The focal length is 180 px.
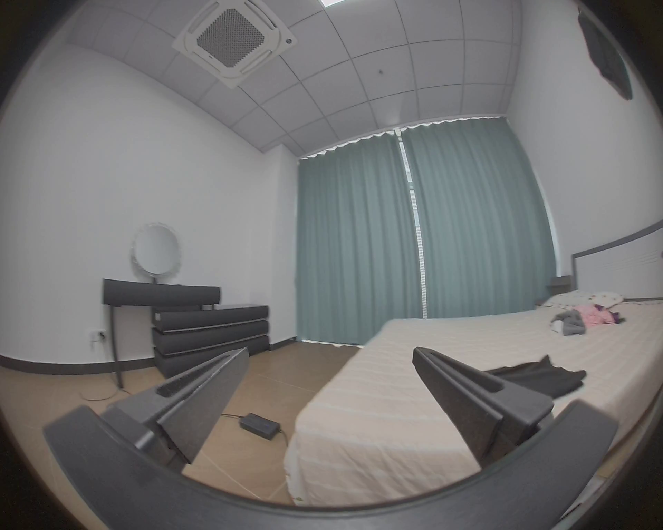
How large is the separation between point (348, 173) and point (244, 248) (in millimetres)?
1747

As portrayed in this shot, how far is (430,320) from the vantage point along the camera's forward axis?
1.412 m

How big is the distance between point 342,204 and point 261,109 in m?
1.644

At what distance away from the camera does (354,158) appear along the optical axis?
7.681 feet

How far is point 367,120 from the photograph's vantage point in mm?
2003

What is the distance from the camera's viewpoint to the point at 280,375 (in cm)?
131.8

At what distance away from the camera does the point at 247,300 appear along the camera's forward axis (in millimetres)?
2175

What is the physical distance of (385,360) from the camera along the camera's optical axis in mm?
659

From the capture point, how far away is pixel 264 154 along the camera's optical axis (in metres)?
2.516

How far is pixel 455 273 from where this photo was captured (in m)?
1.661

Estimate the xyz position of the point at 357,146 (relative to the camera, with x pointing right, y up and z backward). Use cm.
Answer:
(38.8, 175.7, -234.0)

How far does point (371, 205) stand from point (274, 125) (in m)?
1.738

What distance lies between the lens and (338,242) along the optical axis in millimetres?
2312

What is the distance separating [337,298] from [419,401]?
6.219ft

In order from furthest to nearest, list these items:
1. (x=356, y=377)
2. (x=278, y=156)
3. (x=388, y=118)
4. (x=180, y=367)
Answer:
(x=278, y=156), (x=388, y=118), (x=180, y=367), (x=356, y=377)

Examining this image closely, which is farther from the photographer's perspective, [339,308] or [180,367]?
[339,308]

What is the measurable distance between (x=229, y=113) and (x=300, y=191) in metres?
1.529

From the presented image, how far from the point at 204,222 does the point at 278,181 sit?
112.5 cm

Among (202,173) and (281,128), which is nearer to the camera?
(202,173)

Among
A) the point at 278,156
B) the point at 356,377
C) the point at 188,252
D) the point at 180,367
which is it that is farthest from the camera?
the point at 278,156

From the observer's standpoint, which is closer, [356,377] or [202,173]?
[356,377]

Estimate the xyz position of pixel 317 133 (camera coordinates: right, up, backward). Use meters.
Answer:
(-0.204, 1.914, -2.237)

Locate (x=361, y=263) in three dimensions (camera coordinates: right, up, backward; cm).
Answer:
(36.2, 2.5, -215.1)
